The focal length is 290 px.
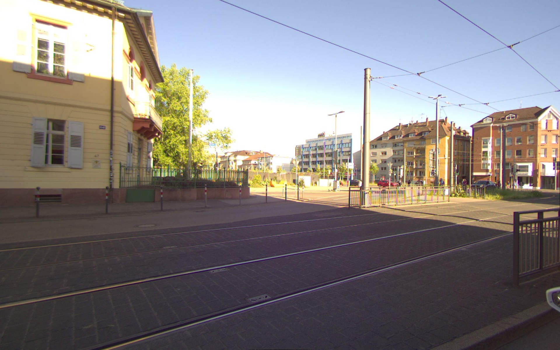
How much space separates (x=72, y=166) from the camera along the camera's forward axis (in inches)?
511

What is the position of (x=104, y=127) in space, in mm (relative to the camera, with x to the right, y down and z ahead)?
(-8437, -2256, 13626)

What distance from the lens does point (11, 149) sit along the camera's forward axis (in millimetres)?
11888

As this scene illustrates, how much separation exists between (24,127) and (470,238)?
650 inches

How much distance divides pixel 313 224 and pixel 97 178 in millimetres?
10912

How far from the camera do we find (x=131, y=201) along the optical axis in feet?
44.8

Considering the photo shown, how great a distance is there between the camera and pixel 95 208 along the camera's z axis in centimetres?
1154

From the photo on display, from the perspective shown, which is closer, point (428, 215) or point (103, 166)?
point (428, 215)

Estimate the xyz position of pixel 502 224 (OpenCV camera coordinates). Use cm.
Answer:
(685, 140, 893)

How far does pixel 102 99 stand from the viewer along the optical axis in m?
13.5

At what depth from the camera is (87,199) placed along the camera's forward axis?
13.3 metres

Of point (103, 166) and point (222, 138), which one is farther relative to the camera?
point (222, 138)

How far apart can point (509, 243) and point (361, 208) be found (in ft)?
20.2

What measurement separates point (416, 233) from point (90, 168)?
1384cm

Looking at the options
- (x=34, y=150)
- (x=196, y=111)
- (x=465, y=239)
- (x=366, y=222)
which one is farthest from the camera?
(x=196, y=111)

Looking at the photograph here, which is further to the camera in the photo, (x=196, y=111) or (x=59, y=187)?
(x=196, y=111)

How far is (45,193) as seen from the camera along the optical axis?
1266 cm

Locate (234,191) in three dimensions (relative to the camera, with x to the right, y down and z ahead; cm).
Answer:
(-300, 88, 1791)

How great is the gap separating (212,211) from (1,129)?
9258 millimetres

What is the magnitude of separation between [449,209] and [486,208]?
1.83 m

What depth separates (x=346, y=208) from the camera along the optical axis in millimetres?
12071

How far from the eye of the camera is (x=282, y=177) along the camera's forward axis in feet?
177

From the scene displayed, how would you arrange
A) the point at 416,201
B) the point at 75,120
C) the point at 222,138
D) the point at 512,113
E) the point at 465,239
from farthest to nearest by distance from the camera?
the point at 512,113 → the point at 222,138 → the point at 416,201 → the point at 75,120 → the point at 465,239
